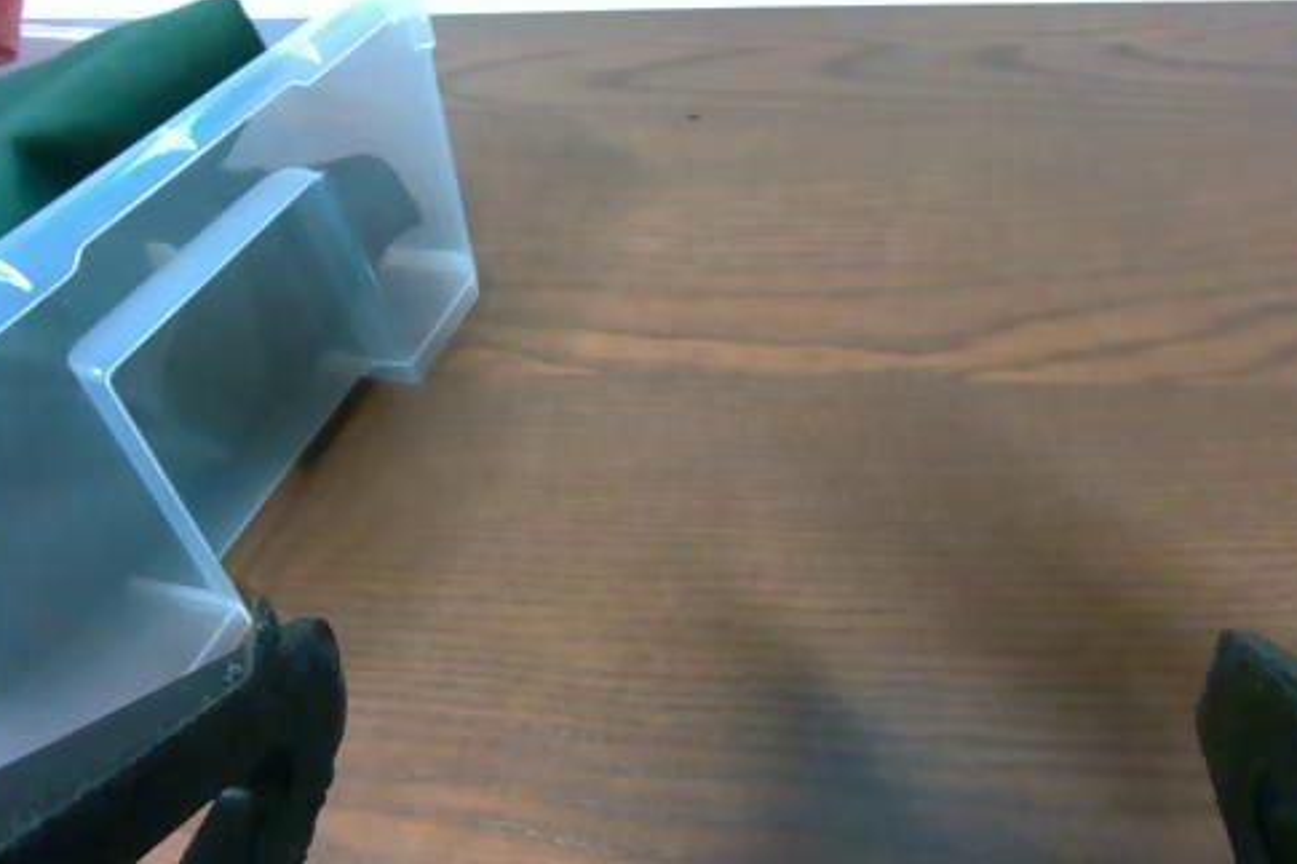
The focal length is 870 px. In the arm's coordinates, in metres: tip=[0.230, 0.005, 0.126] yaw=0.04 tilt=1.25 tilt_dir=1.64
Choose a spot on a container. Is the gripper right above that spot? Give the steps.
Container: pixel (164, 359)
Where the gripper would land: below the image
Gap right in the image ≈ -0.169 m
Gap up in the image ≈ 0.126 m
Image right, in the arm's axes = (cos(yaw), sin(yaw)) = (cos(0.04), sin(0.04)) = (0.999, 0.040)
Image up, in the arm's axes = (-sin(yaw), cos(yaw)) = (-0.040, 0.999)
Move = gap right · image right + gap up · image up = -0.169 · (0.999, 0.040) + 0.126 · (-0.040, 0.999) = (-0.174, 0.119) m
New position = tip + move = (0.230, 0.005) + (-0.174, 0.119) = (0.056, 0.124) m
Distance to move = √((-0.174)² + 0.119²) = 0.211 m
Lined up (within 0.02 m)? 0.211 ≥ 0.02, so no
